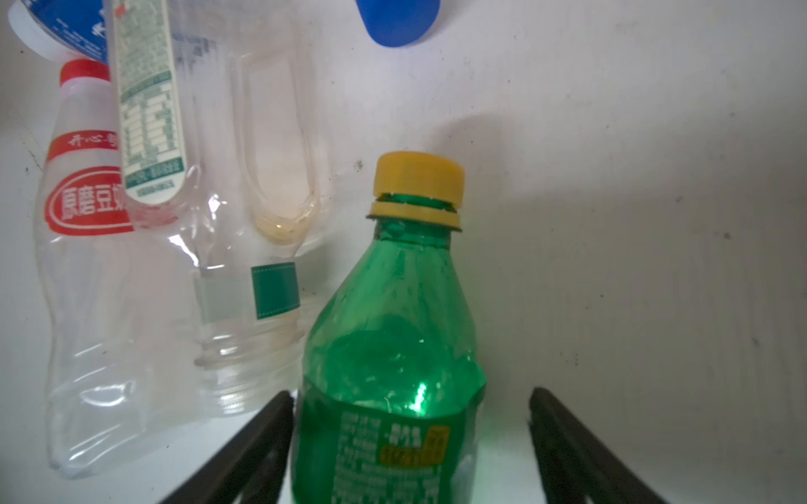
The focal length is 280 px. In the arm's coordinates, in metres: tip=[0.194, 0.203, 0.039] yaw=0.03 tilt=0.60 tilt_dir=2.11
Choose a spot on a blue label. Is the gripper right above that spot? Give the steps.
Blue label: pixel (85, 40)
Spot straight below the gripper: (411, 408)
Error right in the picture ~ -0.169 m
Error up in the picture ~ 0.147 m
Picture right, in the arm's axes = (cos(yaw), sin(yaw)) = (cos(0.03), sin(0.03)) = (1.000, 0.030)
Picture up, in the arm's axes = (-sin(yaw), cos(yaw)) = (-0.030, 1.000)
Move = error right * picture right + error up * picture up = -0.169 * (1.000, 0.030) + 0.147 * (-0.030, 1.000) = (-0.173, 0.142) m
New position = tip + move = (0.194, 0.203) + (-0.173, 0.142) = (0.021, 0.345) m
Distance to move = sqrt((-0.173)**2 + 0.142**2) = 0.224 m
Lined up (within 0.02 m)? 0.224 >= 0.02, so no
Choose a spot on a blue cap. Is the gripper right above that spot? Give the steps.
Blue cap: pixel (399, 22)
Spot straight below the gripper: (411, 408)
Error right in the picture ~ -0.008 m
Error up in the picture ~ 0.131 m
Picture right, in the arm's axes = (cos(yaw), sin(yaw)) = (cos(0.03), sin(0.03)) = (1.000, 0.030)
Picture up, in the arm's axes = (-sin(yaw), cos(yaw)) = (-0.030, 1.000)
Move = error right * picture right + error up * picture up = -0.008 * (1.000, 0.030) + 0.131 * (-0.030, 1.000) = (-0.012, 0.131) m
New position = tip + move = (0.194, 0.203) + (-0.012, 0.131) = (0.182, 0.334) m
Distance to move = sqrt((-0.012)**2 + 0.131**2) = 0.132 m
Lined up (within 0.02 m)? 0.132 >= 0.02, so no
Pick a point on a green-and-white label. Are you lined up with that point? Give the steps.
Green-and-white label: pixel (152, 145)
Spot straight below the gripper: (411, 408)
Error right in the picture ~ -0.090 m
Error up in the picture ~ 0.084 m
Picture right, in the arm's axes = (cos(yaw), sin(yaw)) = (cos(0.03), sin(0.03)) = (1.000, 0.030)
Picture up, in the arm's axes = (-sin(yaw), cos(yaw)) = (-0.030, 1.000)
Move = error right * picture right + error up * picture up = -0.090 * (1.000, 0.030) + 0.084 * (-0.030, 1.000) = (-0.093, 0.081) m
New position = tip + move = (0.194, 0.203) + (-0.093, 0.081) = (0.101, 0.284) m
Distance to move = sqrt((-0.093)**2 + 0.081**2) = 0.123 m
Lined up (within 0.02 m)? 0.123 >= 0.02, so no
